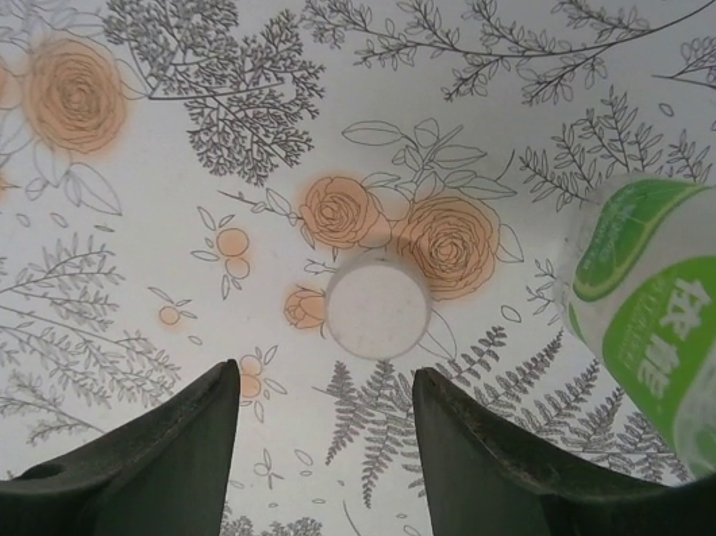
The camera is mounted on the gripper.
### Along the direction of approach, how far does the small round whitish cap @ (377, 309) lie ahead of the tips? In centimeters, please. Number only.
4.3

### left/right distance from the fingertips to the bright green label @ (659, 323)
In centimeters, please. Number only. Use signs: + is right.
7.4

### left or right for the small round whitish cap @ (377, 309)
right

